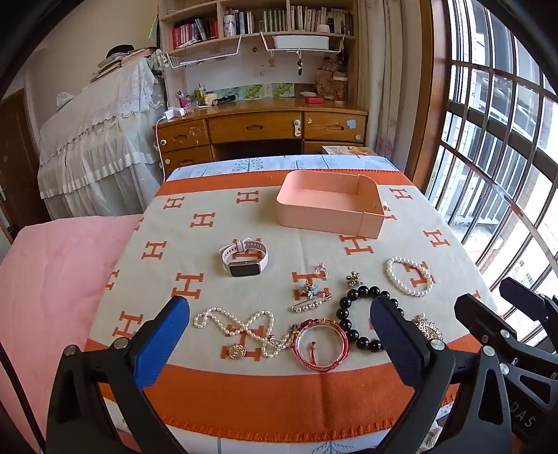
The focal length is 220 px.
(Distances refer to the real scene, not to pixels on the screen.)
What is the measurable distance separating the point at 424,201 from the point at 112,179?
1589 mm

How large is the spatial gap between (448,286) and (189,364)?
0.38m

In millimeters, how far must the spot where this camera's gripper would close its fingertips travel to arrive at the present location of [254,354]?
131

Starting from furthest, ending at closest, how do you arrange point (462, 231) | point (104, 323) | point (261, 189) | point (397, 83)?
point (397, 83) > point (462, 231) > point (261, 189) > point (104, 323)

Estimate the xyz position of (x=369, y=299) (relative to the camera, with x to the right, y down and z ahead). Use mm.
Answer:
(120, 82, 256)

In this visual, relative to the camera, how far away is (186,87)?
1.20 meters

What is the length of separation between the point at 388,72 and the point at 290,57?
0.74 meters

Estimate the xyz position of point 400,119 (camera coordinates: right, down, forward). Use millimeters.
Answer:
(618, -587, 830)

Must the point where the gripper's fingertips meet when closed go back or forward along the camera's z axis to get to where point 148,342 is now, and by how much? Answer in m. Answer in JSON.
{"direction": "back", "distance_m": 0.065}

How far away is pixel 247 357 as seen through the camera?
21.1cm

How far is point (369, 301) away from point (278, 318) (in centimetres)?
12.0

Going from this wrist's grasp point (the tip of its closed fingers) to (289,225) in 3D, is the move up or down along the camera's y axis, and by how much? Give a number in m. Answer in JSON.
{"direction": "up", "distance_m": 0.054}

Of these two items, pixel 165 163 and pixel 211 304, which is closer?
pixel 211 304

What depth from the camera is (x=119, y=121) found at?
88.4cm

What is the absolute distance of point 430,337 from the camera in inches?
7.85

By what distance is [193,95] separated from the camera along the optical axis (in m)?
1.22

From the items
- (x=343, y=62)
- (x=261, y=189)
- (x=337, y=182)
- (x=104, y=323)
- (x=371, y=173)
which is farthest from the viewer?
(x=343, y=62)

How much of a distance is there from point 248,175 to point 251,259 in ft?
0.89

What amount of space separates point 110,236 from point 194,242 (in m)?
0.49

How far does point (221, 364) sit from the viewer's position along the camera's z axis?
8.08 inches

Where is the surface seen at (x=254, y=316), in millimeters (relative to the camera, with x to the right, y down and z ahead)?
(-28, 96, 247)

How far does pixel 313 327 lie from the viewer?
0.23 meters

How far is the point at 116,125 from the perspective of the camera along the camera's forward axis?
2.907 ft

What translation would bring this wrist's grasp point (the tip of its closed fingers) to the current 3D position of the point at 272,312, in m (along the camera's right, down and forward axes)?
(-0.006, 0.058, 0.123)

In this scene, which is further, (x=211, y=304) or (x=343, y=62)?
(x=343, y=62)

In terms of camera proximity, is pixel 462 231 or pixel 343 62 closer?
pixel 462 231

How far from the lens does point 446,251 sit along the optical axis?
11.81 inches
